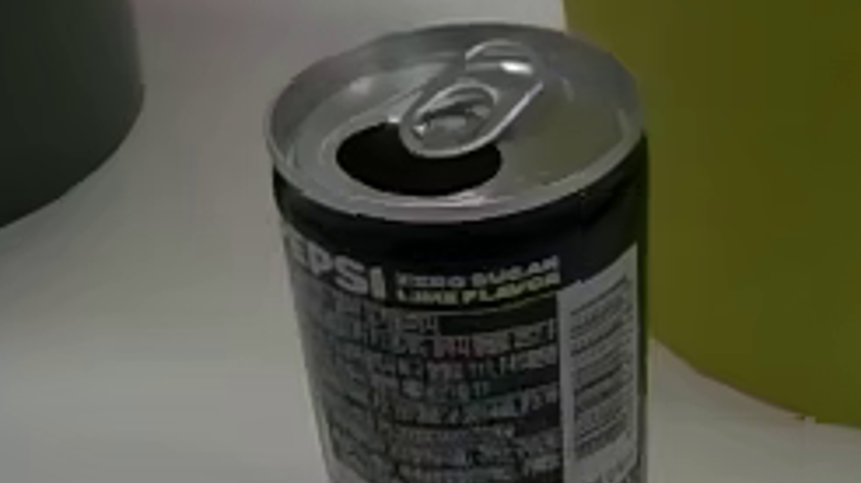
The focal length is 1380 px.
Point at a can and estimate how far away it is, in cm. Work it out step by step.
Position in the image: (460, 365)
Opposite edges: (314, 395), (646, 344)
Apparent size = √((646 − 314)² + (395 − 344)²) = 336 px
Physical size ≈ 4.8 cm
Depth = focal length × physical size / apparent size = 1380 × 4.8 / 336 = 19.7 cm
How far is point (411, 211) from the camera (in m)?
0.170
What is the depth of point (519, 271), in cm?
17.4
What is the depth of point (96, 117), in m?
0.380
